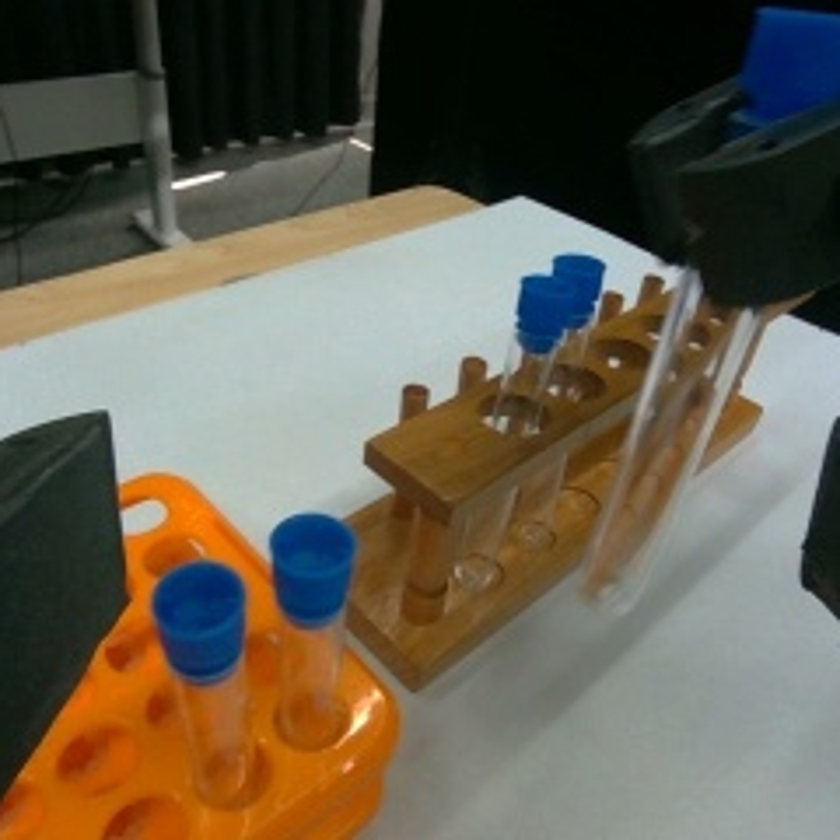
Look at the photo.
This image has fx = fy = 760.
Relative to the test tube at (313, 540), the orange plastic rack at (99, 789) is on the left in the image.
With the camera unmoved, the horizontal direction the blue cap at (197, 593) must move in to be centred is right.
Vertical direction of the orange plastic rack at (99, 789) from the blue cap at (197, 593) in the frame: down
